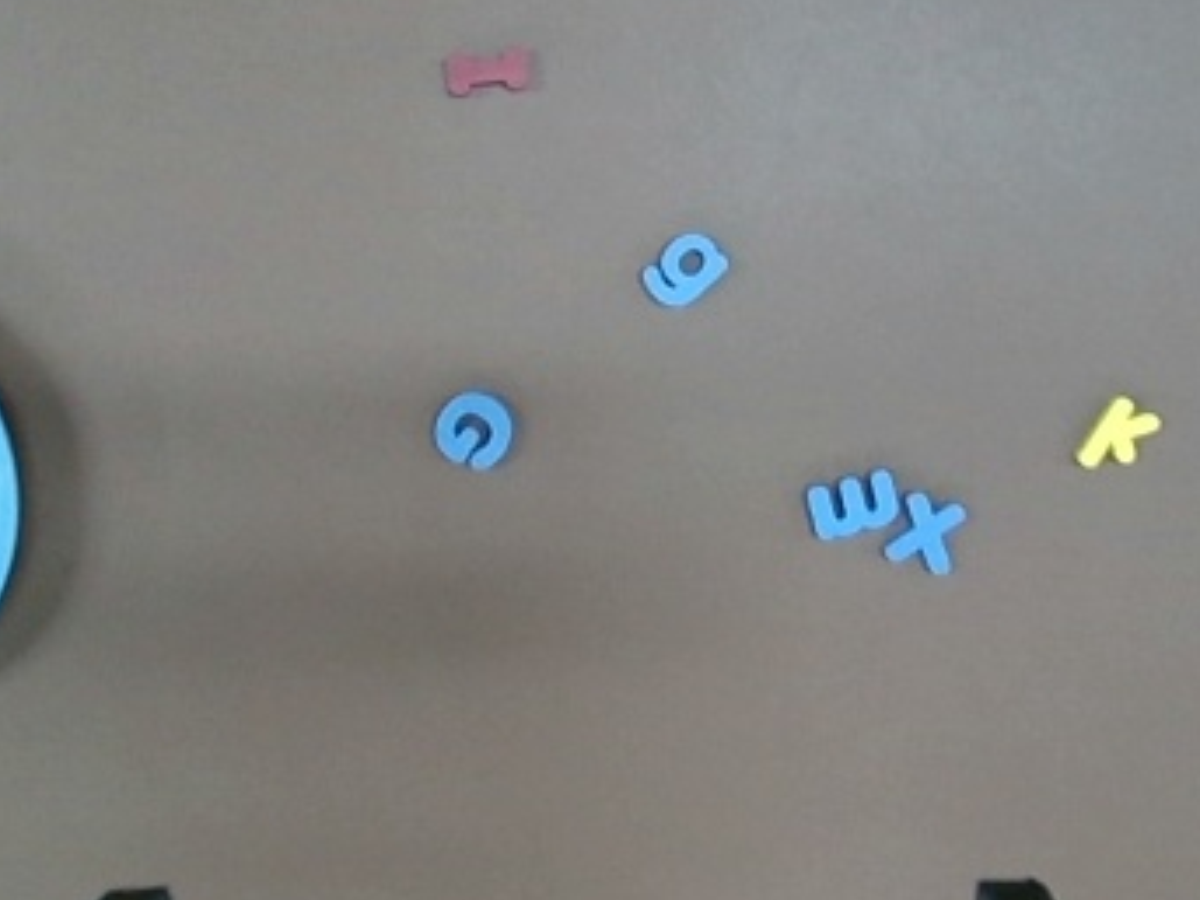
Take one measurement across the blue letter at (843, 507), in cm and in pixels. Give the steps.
Physical span: about 3.9 cm
Edge pixels: (809, 516), (898, 494)
Apparent span = sqrt((898 - 809)^2 + (516 - 494)^2) = 92 px
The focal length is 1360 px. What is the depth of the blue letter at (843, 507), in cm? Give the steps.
Distance from the camera = focal length * physical span / apparent span = 1360 * 3.9 / 92 = 57.7 cm
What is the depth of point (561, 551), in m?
0.588
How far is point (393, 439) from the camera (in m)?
0.581
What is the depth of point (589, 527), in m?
0.587
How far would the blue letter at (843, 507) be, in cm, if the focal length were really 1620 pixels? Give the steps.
Distance from the camera = focal length * physical span / apparent span = 1620 * 3.9 / 92 = 68.7 cm
